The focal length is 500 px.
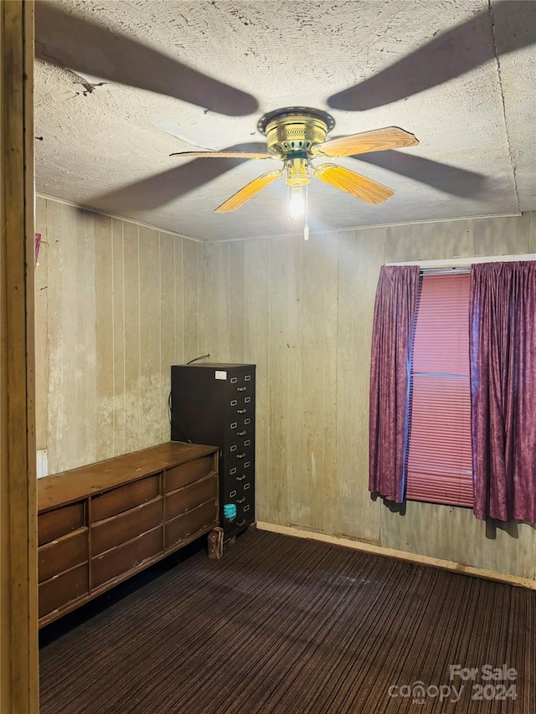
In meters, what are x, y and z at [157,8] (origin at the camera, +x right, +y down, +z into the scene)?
(-0.26, -0.83, 1.18)

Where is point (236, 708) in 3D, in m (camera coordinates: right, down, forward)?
(-0.13, 1.48, 2.09)

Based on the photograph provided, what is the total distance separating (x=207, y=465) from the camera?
351 cm

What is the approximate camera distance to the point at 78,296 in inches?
122

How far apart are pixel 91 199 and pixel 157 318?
105cm

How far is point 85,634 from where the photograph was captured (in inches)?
101

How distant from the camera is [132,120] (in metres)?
1.77

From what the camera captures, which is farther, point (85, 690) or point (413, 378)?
point (413, 378)

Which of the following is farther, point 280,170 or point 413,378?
point 413,378

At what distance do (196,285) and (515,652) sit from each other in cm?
322

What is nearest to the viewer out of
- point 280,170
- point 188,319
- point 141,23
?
point 141,23

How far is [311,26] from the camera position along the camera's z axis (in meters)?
1.25

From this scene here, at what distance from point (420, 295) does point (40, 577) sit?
9.08 ft

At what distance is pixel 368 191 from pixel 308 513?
2.62 metres

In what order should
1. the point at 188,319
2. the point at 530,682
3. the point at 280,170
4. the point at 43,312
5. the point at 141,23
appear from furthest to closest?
the point at 188,319 → the point at 43,312 → the point at 530,682 → the point at 280,170 → the point at 141,23

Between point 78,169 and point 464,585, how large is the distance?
325 cm

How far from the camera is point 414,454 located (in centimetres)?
342

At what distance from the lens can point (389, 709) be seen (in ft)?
6.86

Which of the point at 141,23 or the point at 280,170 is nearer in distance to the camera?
the point at 141,23

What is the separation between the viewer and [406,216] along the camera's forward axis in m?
3.24

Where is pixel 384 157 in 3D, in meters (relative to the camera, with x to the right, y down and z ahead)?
(0.50, -0.86, 2.13)

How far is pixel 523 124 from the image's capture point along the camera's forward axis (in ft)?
5.87

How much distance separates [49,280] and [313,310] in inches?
72.2
